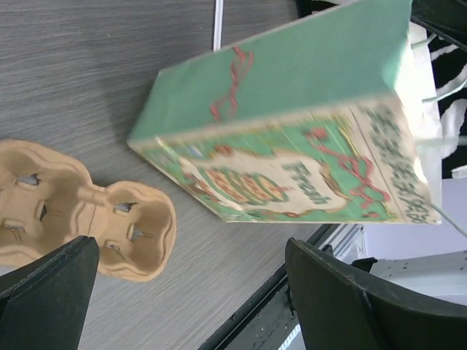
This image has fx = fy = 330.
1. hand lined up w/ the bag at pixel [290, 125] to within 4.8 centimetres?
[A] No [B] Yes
[A] No
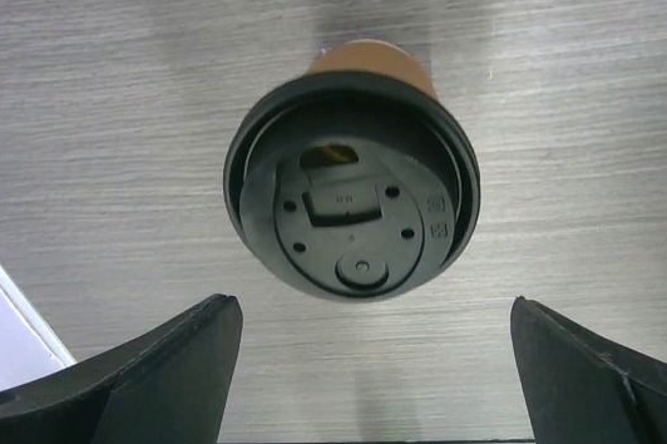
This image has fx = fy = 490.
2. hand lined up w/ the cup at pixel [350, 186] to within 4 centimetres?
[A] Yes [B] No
[A] Yes
